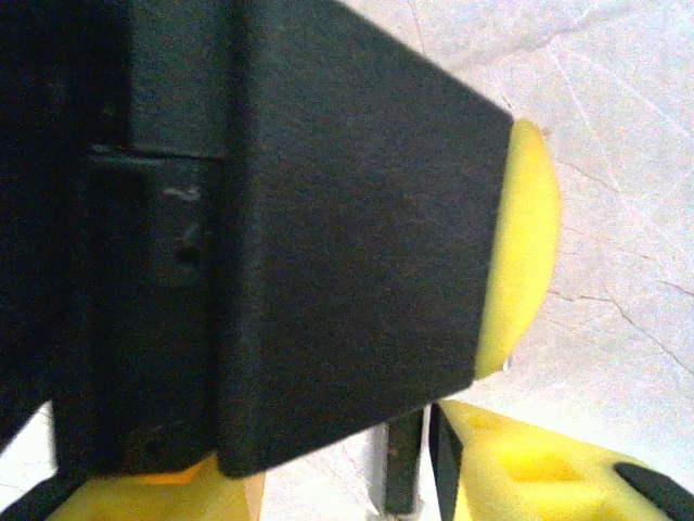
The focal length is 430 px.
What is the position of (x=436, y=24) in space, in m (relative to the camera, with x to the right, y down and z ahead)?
(0.034, -0.085, 0.152)

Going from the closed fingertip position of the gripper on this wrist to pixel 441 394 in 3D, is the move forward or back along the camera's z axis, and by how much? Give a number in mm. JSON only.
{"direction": "back", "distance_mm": 35}

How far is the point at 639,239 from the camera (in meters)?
0.139

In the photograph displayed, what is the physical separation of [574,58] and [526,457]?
0.133m

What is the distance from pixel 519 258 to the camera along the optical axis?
0.057 metres

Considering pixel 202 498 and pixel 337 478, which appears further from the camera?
pixel 337 478

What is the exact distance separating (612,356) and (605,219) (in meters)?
0.046

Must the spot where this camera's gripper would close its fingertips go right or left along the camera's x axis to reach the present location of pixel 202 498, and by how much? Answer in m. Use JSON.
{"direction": "left", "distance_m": 0.020}

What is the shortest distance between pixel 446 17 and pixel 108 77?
0.141 metres

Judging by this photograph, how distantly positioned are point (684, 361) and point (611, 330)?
0.078 feet

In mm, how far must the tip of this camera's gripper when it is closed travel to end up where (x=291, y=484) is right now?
98

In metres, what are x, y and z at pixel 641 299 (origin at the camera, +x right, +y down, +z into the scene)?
(0.099, 0.012, 0.140)

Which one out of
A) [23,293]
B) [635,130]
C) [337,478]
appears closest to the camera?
[23,293]

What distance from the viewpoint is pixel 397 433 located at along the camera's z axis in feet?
0.279

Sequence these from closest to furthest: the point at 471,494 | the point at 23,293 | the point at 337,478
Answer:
1. the point at 23,293
2. the point at 471,494
3. the point at 337,478

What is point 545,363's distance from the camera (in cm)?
14.7

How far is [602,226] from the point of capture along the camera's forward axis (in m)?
0.142

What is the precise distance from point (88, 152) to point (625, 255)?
0.155 metres

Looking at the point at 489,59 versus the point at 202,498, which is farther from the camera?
the point at 489,59

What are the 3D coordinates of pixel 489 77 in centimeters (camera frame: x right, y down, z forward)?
(5.2, -6.5, 14.8)

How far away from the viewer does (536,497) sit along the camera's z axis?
0.186 feet

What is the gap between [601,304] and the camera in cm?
14.3

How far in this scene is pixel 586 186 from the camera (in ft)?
0.467

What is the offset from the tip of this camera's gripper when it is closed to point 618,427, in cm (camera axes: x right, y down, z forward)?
(9.2, 2.1, 5.0)

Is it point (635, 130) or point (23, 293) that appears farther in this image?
point (635, 130)

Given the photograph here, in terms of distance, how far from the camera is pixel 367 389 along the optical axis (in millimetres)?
54

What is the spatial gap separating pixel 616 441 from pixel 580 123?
0.355ft
